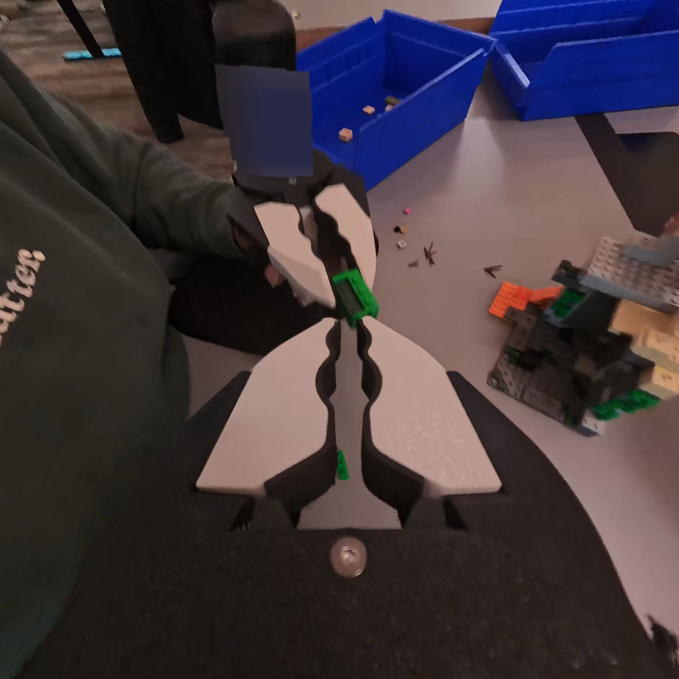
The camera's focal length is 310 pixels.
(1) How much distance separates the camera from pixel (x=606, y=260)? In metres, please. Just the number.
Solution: 0.243
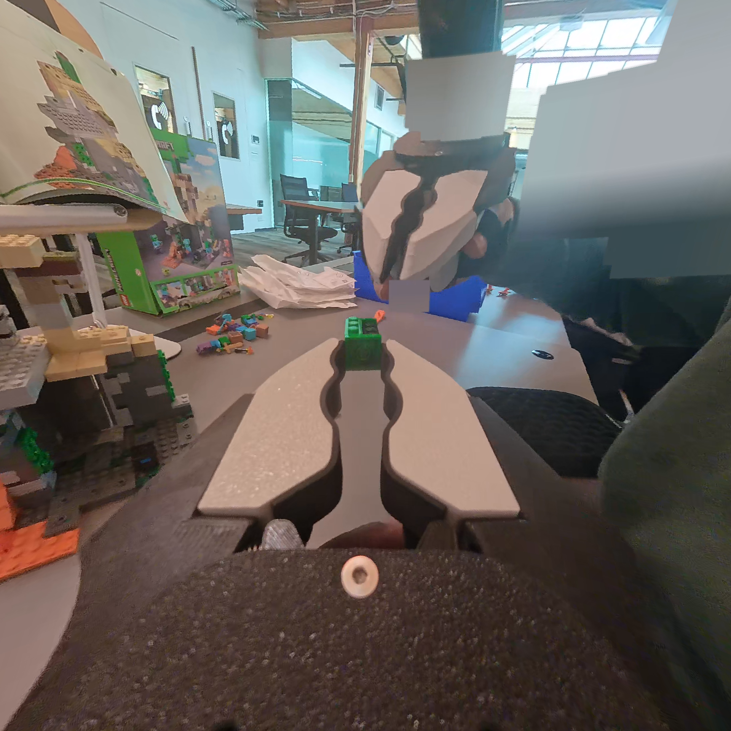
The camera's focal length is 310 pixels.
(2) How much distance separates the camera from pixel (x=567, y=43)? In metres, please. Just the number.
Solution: 4.221
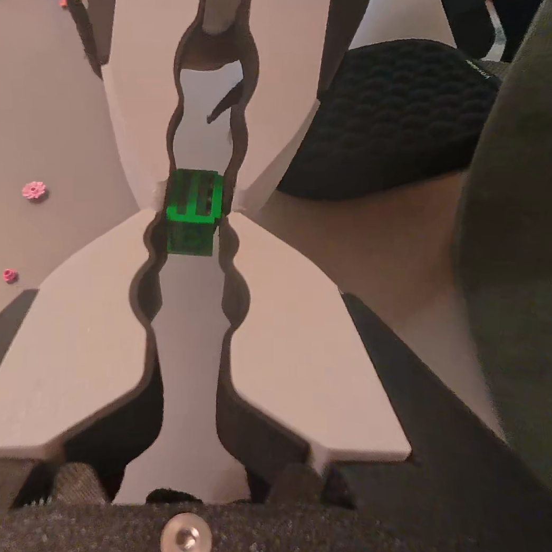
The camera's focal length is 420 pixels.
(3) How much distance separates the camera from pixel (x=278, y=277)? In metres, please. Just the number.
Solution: 0.101
